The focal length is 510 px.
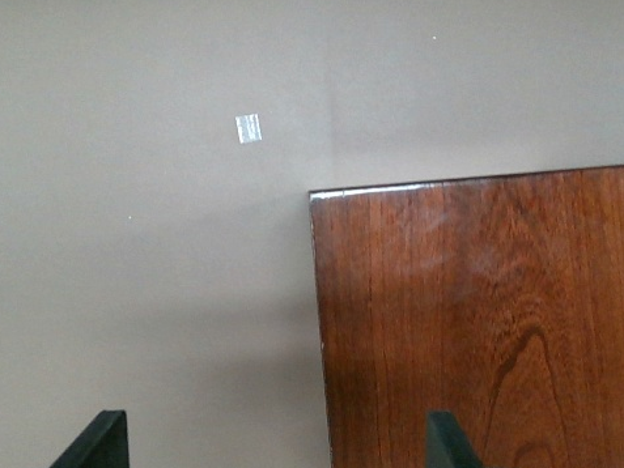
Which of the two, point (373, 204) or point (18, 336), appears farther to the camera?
point (18, 336)

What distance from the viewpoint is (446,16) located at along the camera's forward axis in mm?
554

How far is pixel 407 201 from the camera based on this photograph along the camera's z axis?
0.36 m

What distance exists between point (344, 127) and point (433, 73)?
115 millimetres

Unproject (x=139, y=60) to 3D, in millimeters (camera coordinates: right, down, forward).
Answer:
(-189, -190, 551)

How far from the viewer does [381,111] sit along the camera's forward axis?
56.1 cm

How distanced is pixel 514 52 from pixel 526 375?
1.191ft

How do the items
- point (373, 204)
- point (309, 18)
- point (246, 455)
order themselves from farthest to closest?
point (246, 455) → point (309, 18) → point (373, 204)

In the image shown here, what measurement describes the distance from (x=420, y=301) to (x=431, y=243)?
0.139 ft

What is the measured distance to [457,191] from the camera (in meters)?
0.36

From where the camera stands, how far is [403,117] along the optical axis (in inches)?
22.15

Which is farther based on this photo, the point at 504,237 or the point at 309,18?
the point at 309,18

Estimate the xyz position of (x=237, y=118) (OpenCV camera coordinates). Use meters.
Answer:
(-0.082, -0.128, 0.559)

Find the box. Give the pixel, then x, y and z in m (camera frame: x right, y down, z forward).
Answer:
(489, 345), at (0.130, 0.082, 0.372)

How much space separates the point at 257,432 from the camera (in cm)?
59.0

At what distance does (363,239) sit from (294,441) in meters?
0.34

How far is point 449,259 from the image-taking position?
0.36 m

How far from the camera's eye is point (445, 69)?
559 mm
